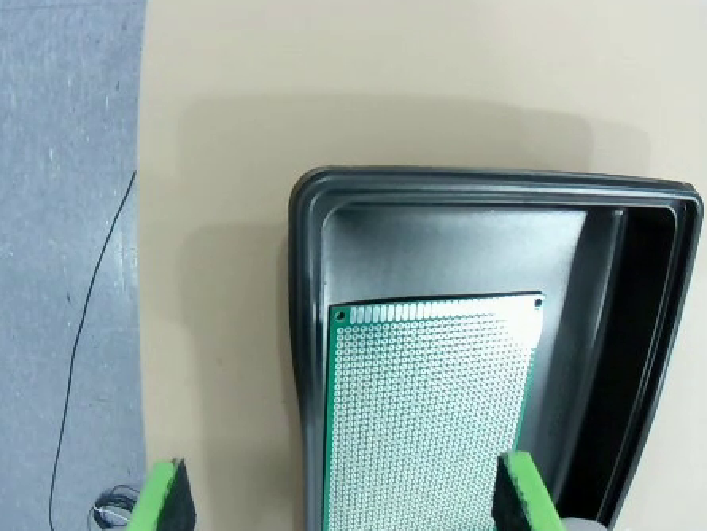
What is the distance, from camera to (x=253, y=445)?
184 millimetres

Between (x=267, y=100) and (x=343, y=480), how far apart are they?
0.435 feet

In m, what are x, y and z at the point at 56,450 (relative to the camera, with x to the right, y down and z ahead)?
(-0.634, 0.389, 1.064)

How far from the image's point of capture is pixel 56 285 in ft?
3.187

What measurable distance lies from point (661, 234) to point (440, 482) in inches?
4.94

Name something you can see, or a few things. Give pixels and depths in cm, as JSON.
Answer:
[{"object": "BCB", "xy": [431, 430], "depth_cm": 20.3}]

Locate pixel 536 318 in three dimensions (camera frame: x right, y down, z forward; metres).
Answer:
(0.067, 0.019, 0.203)

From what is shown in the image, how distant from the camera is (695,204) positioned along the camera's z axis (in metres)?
0.167

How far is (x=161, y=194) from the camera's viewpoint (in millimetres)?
152

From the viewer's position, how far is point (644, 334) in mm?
189

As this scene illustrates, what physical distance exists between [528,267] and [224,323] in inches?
4.13

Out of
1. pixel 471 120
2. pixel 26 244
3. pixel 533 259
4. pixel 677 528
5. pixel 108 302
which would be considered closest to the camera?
pixel 471 120

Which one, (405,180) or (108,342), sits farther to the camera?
(108,342)

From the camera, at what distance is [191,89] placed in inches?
5.75

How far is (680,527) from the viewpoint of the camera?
0.967 ft

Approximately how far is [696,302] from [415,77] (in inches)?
6.78

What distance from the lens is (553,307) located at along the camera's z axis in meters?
0.204

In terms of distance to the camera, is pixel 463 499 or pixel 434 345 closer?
pixel 434 345
